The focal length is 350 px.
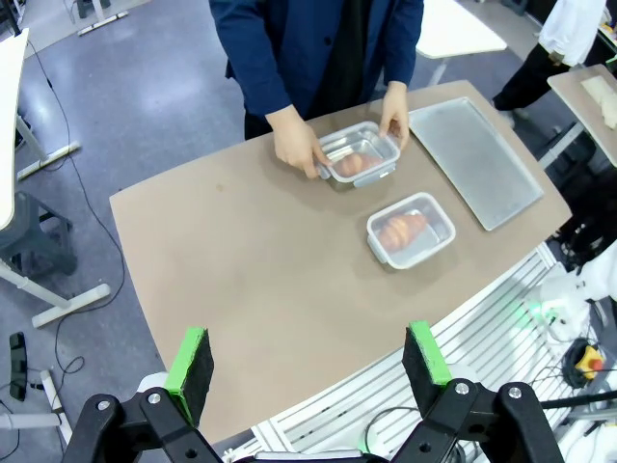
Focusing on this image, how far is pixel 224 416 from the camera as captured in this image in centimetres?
59.0

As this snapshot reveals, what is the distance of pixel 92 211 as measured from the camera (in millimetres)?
1665

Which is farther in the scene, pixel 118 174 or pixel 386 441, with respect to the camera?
pixel 118 174

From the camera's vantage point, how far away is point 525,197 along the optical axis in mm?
888

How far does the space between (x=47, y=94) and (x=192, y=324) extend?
254.4 centimetres

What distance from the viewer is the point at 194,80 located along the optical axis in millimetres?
2118

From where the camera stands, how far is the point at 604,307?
1.748 metres

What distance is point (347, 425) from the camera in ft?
2.389

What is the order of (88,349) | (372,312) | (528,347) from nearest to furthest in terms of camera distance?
(372,312)
(528,347)
(88,349)

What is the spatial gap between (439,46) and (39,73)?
117.08 inches

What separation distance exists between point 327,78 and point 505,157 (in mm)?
592

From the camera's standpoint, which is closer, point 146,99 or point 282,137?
point 282,137

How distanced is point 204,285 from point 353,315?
311 millimetres

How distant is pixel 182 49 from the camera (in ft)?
7.413

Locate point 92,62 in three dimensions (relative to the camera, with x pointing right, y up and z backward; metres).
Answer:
(-1.708, 1.378, -2.148)

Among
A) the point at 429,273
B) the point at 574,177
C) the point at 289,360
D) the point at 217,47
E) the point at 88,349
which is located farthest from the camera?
the point at 217,47

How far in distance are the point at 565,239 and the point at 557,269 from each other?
1228 mm

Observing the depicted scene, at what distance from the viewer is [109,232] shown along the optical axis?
5.348 ft

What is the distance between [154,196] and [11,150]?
0.627 meters

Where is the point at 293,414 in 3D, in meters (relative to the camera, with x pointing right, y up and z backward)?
(-0.034, -0.405, -0.730)

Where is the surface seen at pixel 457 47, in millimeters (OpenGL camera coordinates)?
(597, 757, -1173)

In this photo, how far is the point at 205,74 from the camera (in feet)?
7.055

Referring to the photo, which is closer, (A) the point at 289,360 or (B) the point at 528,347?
(A) the point at 289,360
